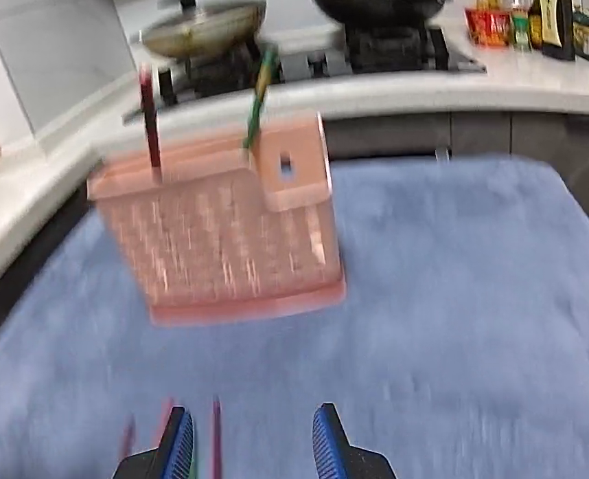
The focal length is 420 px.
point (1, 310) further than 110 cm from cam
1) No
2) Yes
1
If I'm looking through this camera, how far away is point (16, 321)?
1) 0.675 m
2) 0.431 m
2
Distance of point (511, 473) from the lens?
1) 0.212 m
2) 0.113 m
1
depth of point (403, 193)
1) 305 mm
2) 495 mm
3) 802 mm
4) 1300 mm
2
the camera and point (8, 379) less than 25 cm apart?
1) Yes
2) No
2
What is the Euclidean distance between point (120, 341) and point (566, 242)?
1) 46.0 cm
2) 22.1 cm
1
